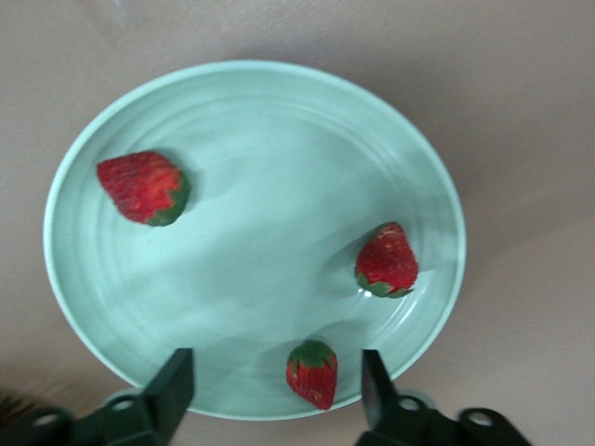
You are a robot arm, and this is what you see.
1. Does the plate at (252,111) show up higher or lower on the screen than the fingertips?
Higher
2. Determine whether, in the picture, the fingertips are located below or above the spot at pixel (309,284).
Below
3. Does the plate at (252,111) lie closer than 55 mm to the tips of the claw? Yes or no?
No
